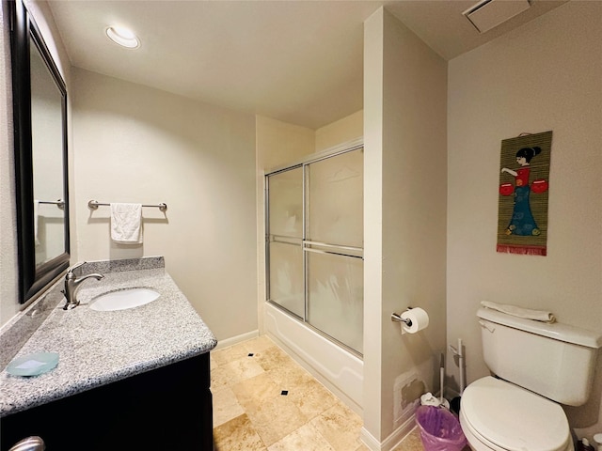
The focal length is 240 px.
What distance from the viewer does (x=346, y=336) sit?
1826 millimetres

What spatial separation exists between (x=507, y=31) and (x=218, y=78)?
1869 millimetres

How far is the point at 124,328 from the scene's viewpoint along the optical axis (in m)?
0.92

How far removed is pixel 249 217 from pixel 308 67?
1429mm

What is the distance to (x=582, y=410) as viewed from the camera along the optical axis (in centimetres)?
121

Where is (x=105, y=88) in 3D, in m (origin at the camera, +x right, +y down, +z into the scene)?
(-1.44, -1.01, 1.78)

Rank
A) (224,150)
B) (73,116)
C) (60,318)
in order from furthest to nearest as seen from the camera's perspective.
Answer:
1. (224,150)
2. (73,116)
3. (60,318)

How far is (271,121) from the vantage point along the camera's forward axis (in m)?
2.60

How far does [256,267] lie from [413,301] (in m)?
1.60

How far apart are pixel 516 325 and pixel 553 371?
22 cm

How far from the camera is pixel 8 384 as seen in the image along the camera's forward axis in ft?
1.94

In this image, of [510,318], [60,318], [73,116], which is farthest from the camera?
[73,116]

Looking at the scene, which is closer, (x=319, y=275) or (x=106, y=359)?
(x=106, y=359)

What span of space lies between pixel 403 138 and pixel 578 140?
0.83 meters

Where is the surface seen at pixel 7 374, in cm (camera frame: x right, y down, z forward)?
(-76, 39, 63)

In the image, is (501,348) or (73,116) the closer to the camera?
(501,348)

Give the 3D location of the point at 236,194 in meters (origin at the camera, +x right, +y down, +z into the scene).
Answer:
(-0.64, -0.30, 2.41)

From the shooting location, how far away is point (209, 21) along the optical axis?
4.27 feet

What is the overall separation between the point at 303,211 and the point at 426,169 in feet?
3.54

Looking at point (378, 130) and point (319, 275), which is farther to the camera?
point (319, 275)

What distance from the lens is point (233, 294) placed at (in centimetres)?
243

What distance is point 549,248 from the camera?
4.25 ft

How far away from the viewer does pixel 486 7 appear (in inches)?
47.3
